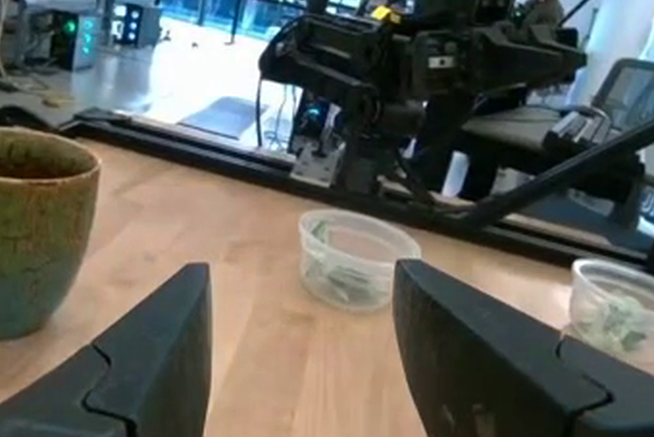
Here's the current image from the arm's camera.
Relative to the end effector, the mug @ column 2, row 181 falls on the left.
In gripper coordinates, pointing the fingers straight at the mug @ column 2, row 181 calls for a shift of 5.6 inches left and 2.6 inches down.
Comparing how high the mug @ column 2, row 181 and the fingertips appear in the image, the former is higher.
